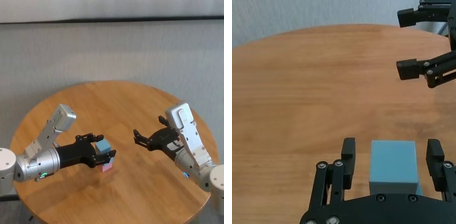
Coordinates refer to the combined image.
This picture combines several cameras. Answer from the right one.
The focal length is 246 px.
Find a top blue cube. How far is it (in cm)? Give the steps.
Pixel: (393, 167)
Edge pixels: (369, 167), (417, 167)
Span in pixels = 417 - 369 = 48 px
Actual span: about 2.9 cm
Depth = focal length * actual span / span in pixels = 246 * 2.9 / 48 = 14.9 cm
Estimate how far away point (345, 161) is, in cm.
15.5
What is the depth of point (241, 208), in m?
0.224
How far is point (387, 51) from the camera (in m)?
0.418
